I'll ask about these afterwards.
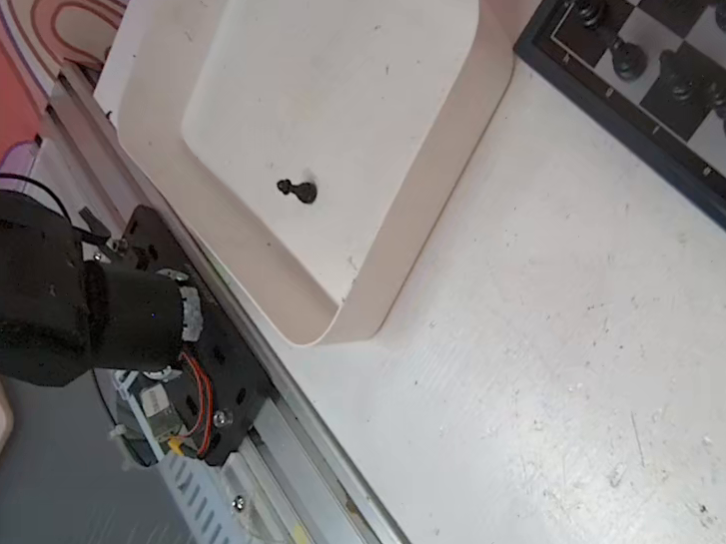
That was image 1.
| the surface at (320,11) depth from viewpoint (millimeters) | 448 |
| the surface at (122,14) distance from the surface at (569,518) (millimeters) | 608 |
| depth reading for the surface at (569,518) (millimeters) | 274 |
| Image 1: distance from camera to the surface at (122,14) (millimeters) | 702 |
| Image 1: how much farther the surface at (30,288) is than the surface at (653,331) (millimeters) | 132 |
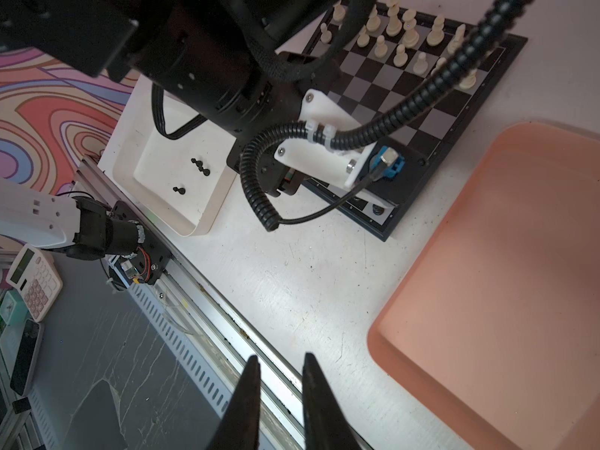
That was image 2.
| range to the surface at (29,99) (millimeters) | 481 |
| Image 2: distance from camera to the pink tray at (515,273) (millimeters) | 277 |
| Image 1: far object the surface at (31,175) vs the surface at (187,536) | surface at (31,175) |
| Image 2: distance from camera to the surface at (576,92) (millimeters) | 285 |
